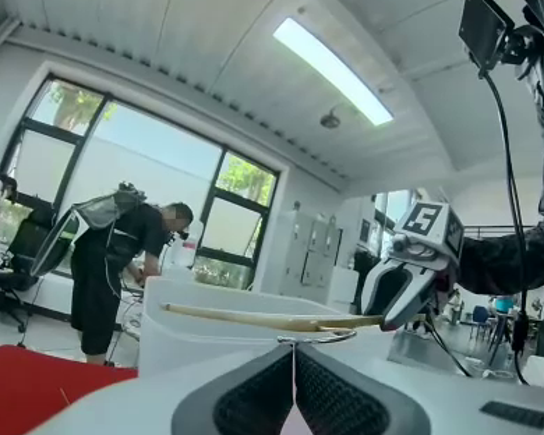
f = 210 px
1. Along the viewing direction, how far away is the spot at 352,180? [m] Just the number.
3.90
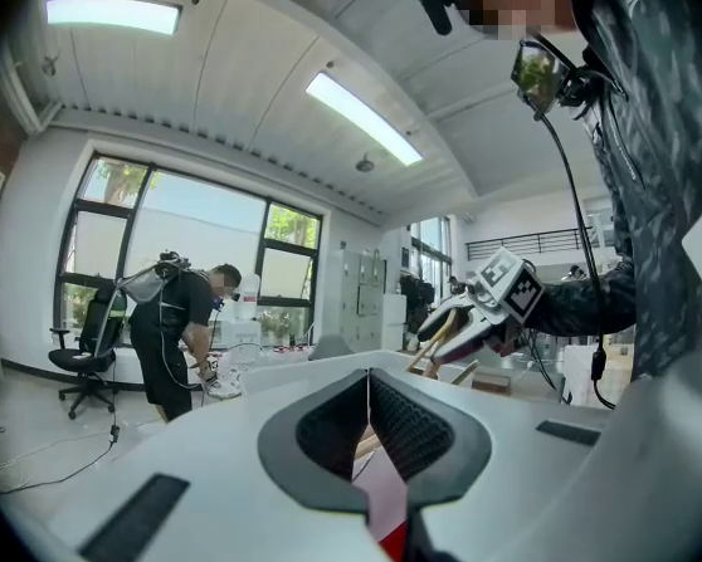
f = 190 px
2. Along the viewing direction, how far away is the spot at 378,279? [m] Just the number.
3.29
